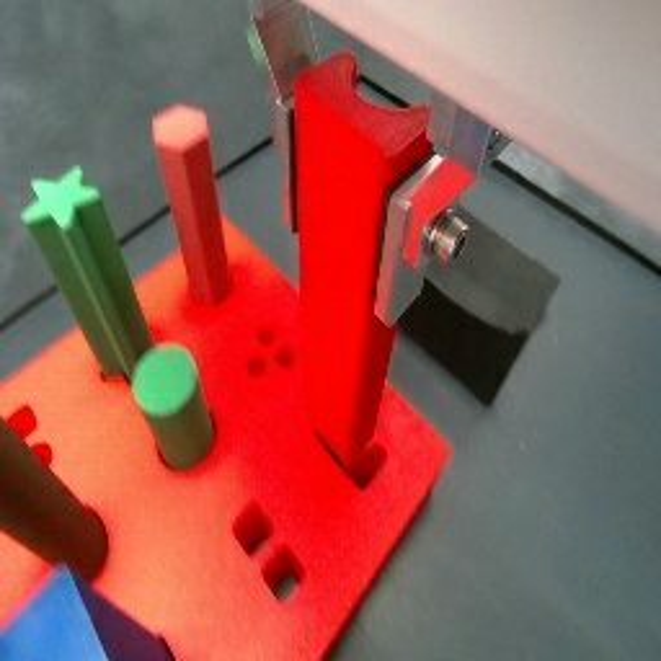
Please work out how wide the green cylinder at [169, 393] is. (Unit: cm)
2.9 cm
